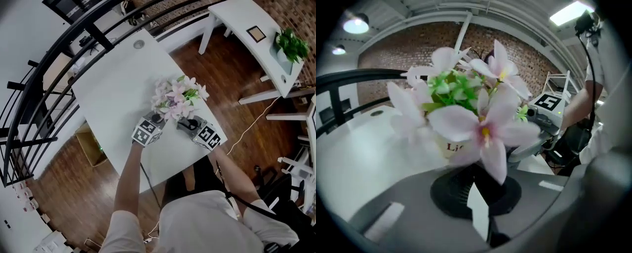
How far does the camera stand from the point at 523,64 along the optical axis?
121.2cm
